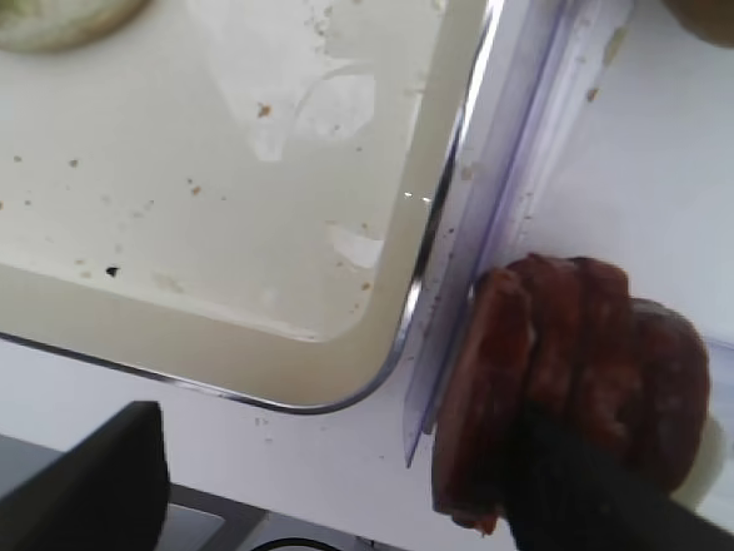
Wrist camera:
- Sideways, where's the meat patty @ x=485, y=387 compared to the fingertips? I need it in centimetres. Just the number. Positive means right.
= 2.9
- Estimate depth: the meat patty @ x=485, y=387. I need it in centimetres. Just the number.
= 11.8
- What is the up/down distance the TCP must travel in the tool frame to align with the meat patty @ x=485, y=387? I need it in centimetres. Just the number. Use signs: + is down.
= -1.2
